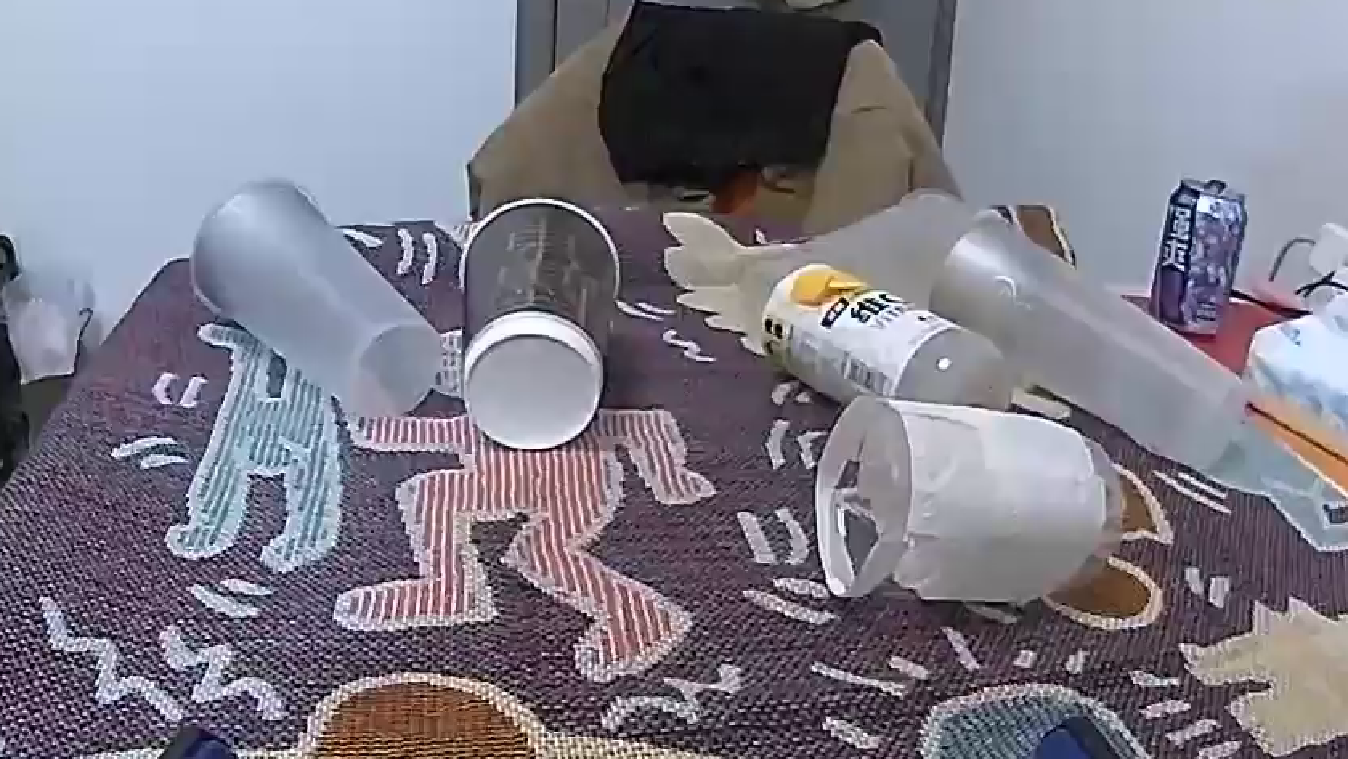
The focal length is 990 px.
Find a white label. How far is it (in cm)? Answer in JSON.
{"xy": [841, 337], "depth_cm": 47.2}
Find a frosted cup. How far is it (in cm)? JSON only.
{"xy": [280, 271], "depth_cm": 48.1}
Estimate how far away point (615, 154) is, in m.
1.165
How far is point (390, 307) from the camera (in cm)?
46.9
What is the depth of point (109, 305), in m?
1.795
